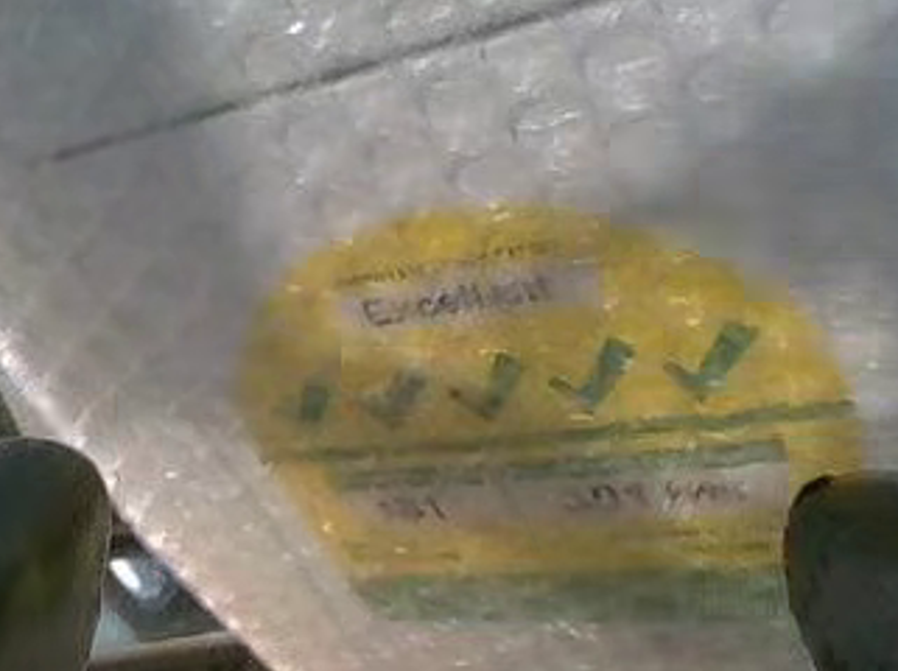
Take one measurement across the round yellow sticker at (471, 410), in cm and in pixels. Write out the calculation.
Actual size ≈ 8.0 cm
Endpoints: (245, 417), (852, 399)
Size in the image = √((852 - 245)² + (417 - 399)²) = 607 px
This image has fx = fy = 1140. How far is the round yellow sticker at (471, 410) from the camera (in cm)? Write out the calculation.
Distance = focal length · actual size / size in the image = 1140 · 8.0 / 607 = 15.0 cm
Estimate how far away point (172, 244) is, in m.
0.143
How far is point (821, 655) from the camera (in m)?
0.098
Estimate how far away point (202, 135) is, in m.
0.130
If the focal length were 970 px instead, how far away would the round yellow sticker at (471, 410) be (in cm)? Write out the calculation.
Distance = focal length · actual size / size in the image = 970 · 8.0 / 607 = 12.8 cm
